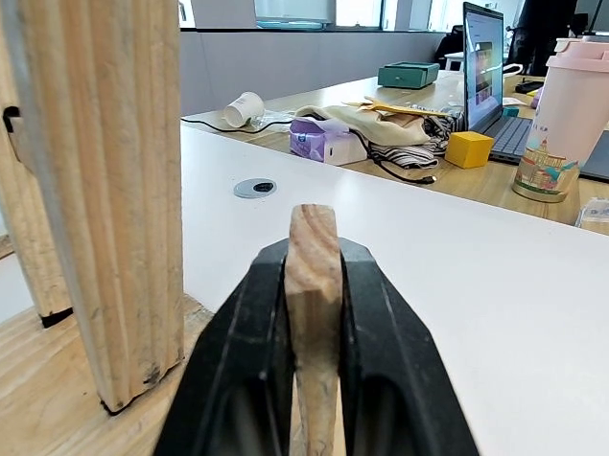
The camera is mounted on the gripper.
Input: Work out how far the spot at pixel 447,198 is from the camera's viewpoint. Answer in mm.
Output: I'd estimate 338 mm.
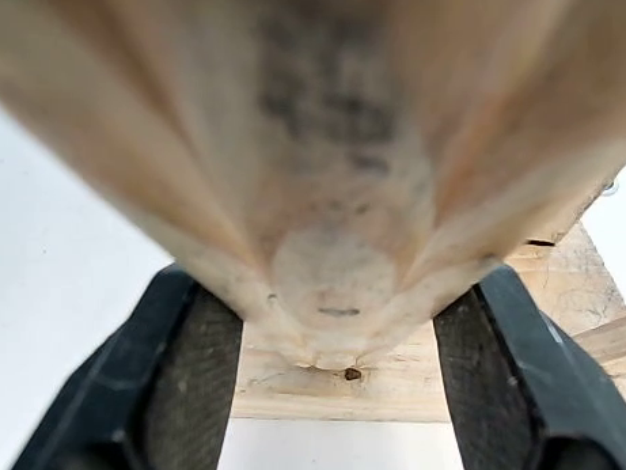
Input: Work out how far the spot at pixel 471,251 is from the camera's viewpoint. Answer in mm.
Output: I'd estimate 59 mm.
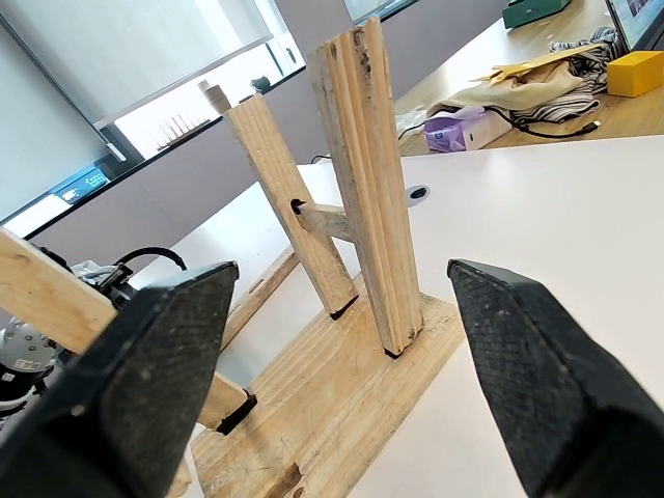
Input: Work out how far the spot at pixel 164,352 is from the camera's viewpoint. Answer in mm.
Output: I'd estimate 64 mm.
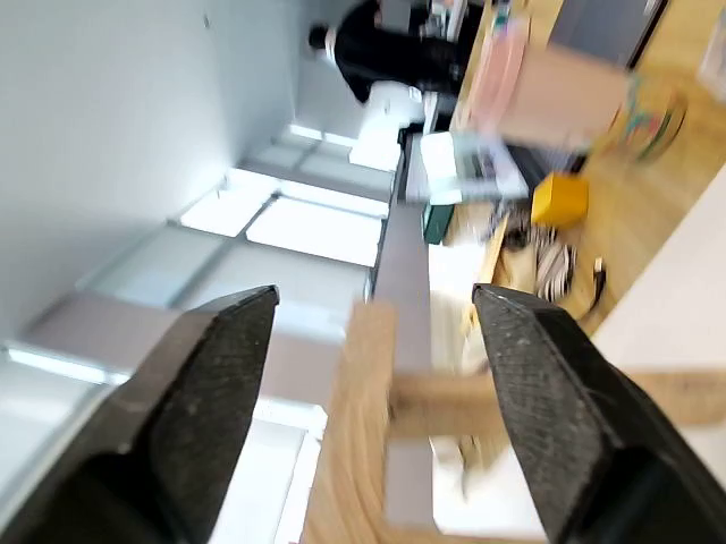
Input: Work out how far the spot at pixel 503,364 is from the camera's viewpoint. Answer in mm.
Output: I'd estimate 84 mm.
